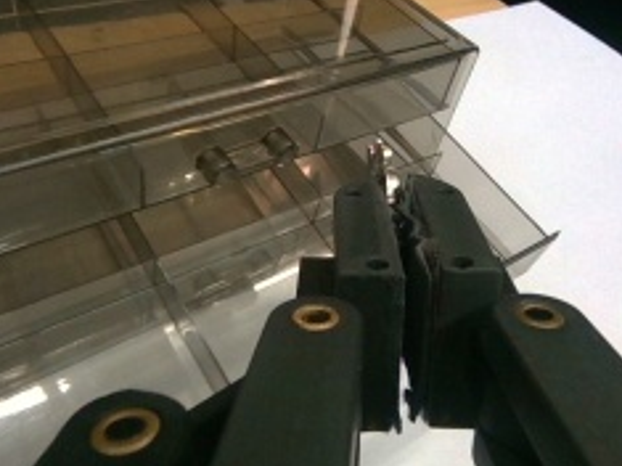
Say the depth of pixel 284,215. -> 23.8 cm.
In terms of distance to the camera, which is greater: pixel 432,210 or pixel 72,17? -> Pixel 72,17.
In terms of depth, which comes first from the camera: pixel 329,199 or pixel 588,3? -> Pixel 329,199.
